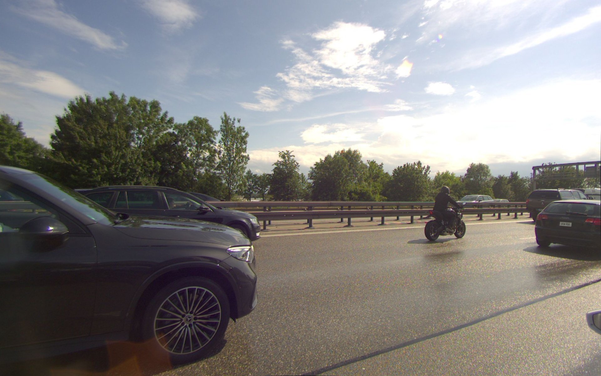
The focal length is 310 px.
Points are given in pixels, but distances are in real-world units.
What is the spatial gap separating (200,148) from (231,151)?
3.55 meters

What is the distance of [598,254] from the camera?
7724 millimetres

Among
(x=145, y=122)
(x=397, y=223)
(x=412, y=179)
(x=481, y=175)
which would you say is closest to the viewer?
(x=397, y=223)

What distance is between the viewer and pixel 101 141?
96.9 feet

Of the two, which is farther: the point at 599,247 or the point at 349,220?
the point at 349,220

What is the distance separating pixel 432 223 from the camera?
9419 millimetres

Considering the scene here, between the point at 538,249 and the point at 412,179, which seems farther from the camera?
the point at 412,179

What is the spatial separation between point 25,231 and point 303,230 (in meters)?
8.90

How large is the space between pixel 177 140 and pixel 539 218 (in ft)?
118

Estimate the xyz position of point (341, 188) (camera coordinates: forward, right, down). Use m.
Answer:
(44.19, 5.63, -0.27)

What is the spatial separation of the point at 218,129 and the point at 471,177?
176 feet

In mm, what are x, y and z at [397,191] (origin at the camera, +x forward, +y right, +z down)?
(50352, 15491, 194)

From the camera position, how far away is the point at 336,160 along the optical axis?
45.7 metres

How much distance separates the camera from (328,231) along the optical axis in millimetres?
10627

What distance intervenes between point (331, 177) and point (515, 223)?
1168 inches

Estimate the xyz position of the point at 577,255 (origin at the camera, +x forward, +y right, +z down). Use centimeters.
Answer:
(768, 684, 156)

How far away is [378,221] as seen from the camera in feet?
47.9

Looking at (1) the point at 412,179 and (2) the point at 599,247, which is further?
(1) the point at 412,179

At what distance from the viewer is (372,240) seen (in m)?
9.03

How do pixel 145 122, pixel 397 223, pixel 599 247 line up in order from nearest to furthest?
pixel 599 247, pixel 397 223, pixel 145 122

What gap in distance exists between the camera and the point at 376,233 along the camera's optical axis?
10.5 m

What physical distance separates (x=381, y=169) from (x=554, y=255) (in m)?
58.7

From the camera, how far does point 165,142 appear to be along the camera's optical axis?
36.2 meters
